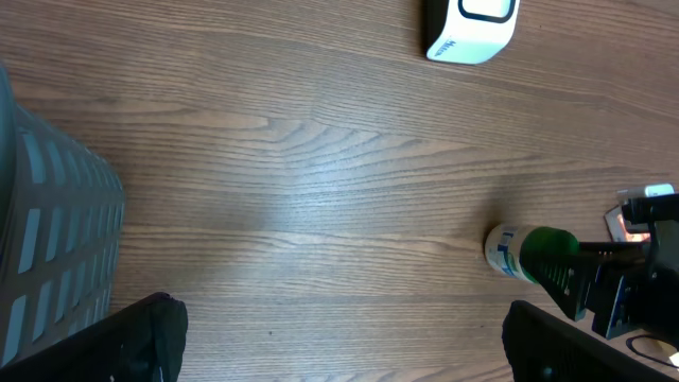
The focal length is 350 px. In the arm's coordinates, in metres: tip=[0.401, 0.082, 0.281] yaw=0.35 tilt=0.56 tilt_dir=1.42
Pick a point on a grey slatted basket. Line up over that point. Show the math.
Grey slatted basket: at (62, 195)
Going straight down, the gripper lands at: (262, 229)
Error right in the image: about -0.114 m
Error up in the image: about 0.032 m
Image right, in the arm's axes = (cos(yaw), sin(yaw)) = (cos(0.35), sin(0.35)) = (0.939, 0.343)
Image up, in the arm's axes = (-sin(yaw), cos(yaw)) = (-0.343, 0.939)
Move = error right * image right + error up * image up = -0.114 * (0.939, 0.343) + 0.032 * (-0.343, 0.939) = (-0.118, -0.009) m
Goal = tip + move = (0.401, 0.082) + (-0.118, -0.009) = (0.283, 0.073) m
Distance to move = sqrt((-0.118)^2 + (-0.009)^2) = 0.118 m
Lined up already (within 0.02 m)? 0.118 >= 0.02, so no
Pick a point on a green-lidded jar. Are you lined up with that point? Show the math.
Green-lidded jar: at (512, 240)
Going straight down, the gripper lands at: (262, 229)
Error right in the image: about 0.284 m
Error up in the image: about -0.013 m
Image right, in the arm's axes = (cos(yaw), sin(yaw)) = (cos(0.35), sin(0.35)) = (0.939, 0.343)
Image up, in the arm's axes = (-sin(yaw), cos(yaw)) = (-0.343, 0.939)
Move = error right * image right + error up * image up = 0.284 * (0.939, 0.343) + (-0.013) * (-0.343, 0.939) = (0.271, 0.085) m
Goal = tip + move = (0.401, 0.082) + (0.271, 0.085) = (0.672, 0.167) m
Distance to move = sqrt(0.271^2 + 0.085^2) = 0.284 m
Lined up (within 0.02 m)? 0.284 >= 0.02, so no
